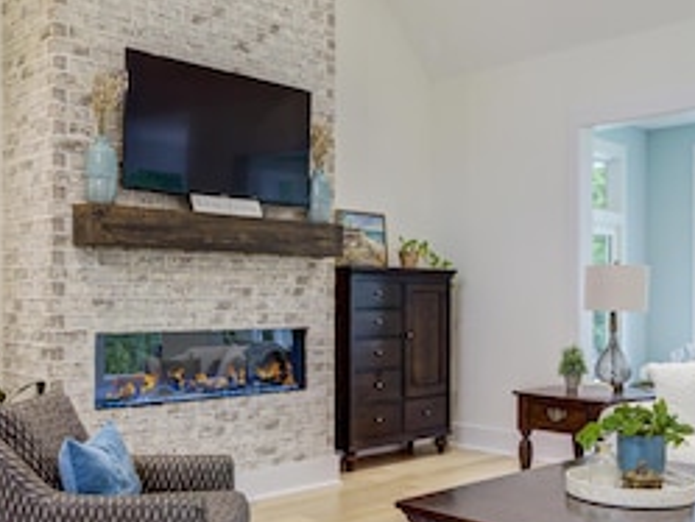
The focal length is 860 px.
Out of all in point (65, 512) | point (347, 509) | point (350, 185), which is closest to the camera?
point (65, 512)

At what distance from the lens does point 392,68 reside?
23.5 feet

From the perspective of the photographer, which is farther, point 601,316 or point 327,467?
point 601,316

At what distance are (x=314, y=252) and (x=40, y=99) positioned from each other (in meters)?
1.83

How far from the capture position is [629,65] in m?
6.14

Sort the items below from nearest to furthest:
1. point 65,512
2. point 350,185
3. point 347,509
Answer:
point 65,512 < point 347,509 < point 350,185

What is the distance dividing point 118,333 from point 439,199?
3.43m

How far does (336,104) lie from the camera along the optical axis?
259 inches

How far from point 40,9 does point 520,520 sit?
363cm

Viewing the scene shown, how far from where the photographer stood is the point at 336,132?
6586 millimetres

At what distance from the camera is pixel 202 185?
508cm

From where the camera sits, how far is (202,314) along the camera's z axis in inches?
201

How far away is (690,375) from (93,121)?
3472mm

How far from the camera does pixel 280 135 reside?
18.0 ft

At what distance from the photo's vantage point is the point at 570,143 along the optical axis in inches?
254

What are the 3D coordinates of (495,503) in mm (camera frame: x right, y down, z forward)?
(511, 839, 2892)

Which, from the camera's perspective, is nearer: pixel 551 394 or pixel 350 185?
pixel 551 394

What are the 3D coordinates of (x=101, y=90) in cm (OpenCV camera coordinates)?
(-130, -89, 475)

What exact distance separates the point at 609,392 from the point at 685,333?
419 centimetres

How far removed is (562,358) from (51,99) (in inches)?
140

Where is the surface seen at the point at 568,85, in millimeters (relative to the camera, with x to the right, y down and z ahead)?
(1640, -1279, 6514)

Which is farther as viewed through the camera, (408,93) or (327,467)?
(408,93)

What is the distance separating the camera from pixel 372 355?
6.21 metres
